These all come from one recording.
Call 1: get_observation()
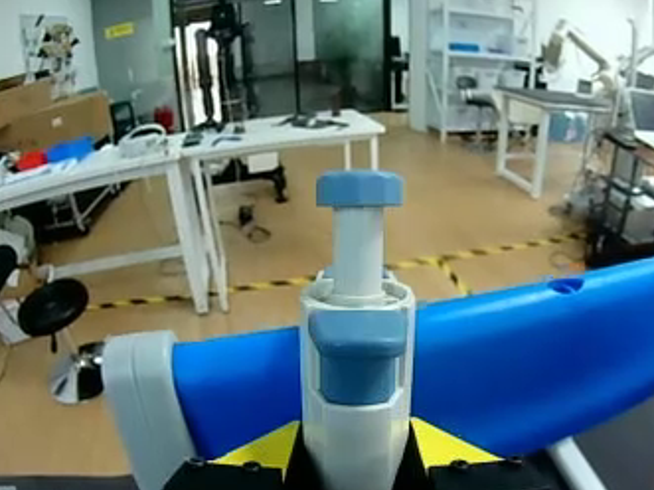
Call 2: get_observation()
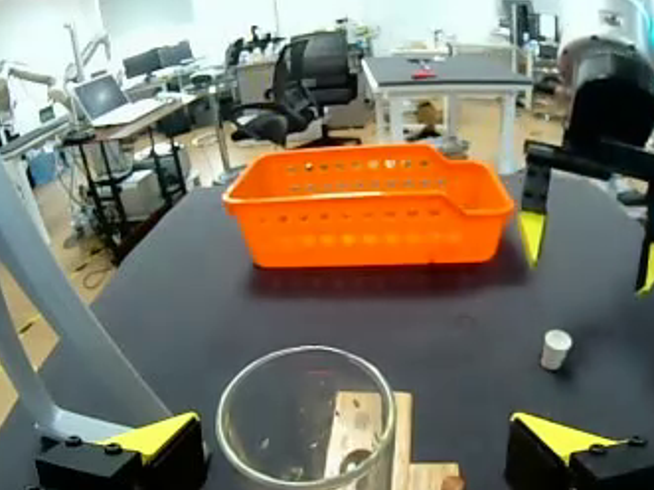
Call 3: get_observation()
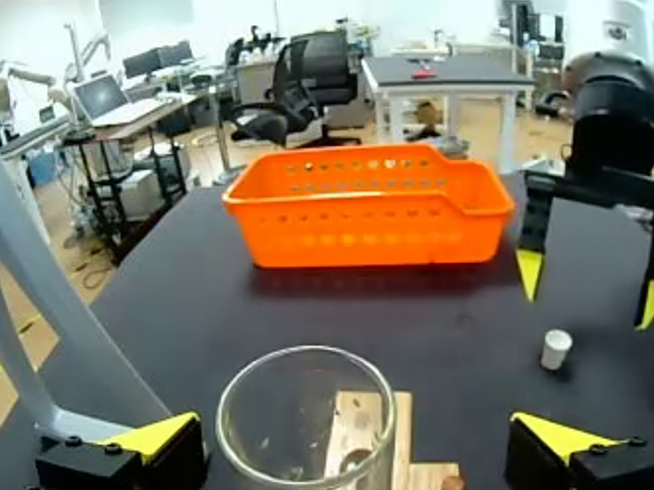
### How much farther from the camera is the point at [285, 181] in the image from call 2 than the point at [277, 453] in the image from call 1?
44 cm.

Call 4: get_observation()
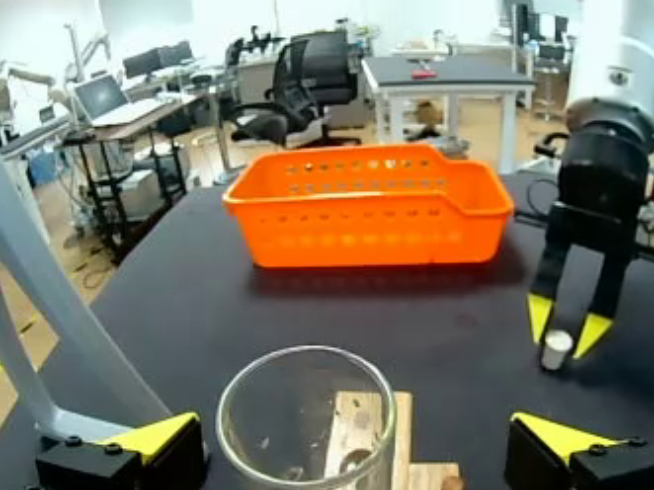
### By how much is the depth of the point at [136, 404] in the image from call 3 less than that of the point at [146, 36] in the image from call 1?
448 cm.

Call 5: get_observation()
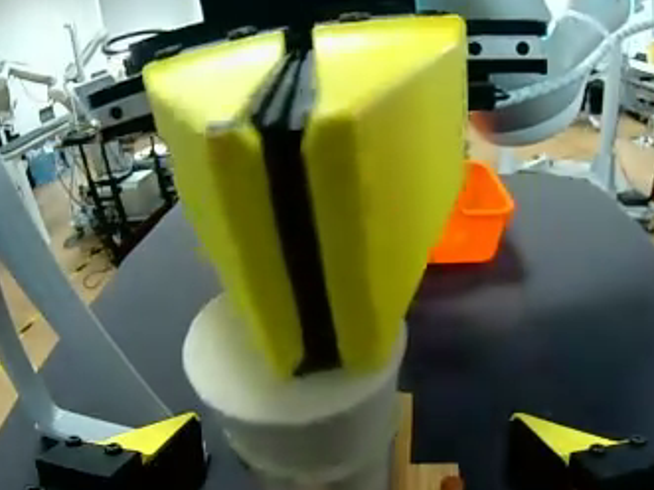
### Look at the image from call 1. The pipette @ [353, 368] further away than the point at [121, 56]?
No.

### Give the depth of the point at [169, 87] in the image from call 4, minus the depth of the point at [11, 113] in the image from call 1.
258 cm.

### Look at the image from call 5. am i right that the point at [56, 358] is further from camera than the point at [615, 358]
Yes.

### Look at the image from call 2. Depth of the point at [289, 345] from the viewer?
35 cm.

